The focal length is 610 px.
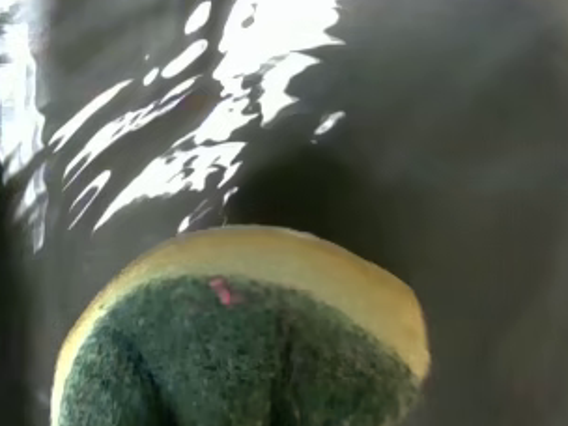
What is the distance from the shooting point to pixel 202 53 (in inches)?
6.03

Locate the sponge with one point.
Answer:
(230, 369)

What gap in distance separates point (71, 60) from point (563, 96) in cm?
12.2

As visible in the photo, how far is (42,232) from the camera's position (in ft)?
0.532

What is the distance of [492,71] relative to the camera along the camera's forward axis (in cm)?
15.3

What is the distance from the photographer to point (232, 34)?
152 millimetres

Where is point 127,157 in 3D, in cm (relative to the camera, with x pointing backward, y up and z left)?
(-15.9, 1.5, 4.2)

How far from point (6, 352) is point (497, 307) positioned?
13.7 cm

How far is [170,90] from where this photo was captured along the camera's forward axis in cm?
15.5

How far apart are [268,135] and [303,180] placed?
15 millimetres

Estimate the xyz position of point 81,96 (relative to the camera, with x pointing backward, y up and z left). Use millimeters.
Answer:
(-156, 31, 53)

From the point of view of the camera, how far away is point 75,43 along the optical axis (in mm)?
153

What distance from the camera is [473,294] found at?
162 mm

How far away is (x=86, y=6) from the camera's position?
0.152m

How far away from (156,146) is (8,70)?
0.144ft
